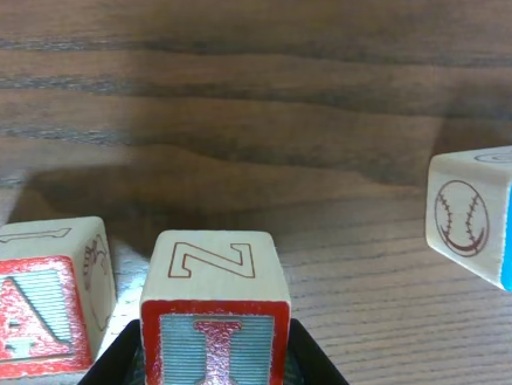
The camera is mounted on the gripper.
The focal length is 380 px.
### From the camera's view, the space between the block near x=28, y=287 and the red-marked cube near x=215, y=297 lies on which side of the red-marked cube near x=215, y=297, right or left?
left

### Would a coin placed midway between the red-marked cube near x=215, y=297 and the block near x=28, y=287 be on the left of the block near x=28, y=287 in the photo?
no

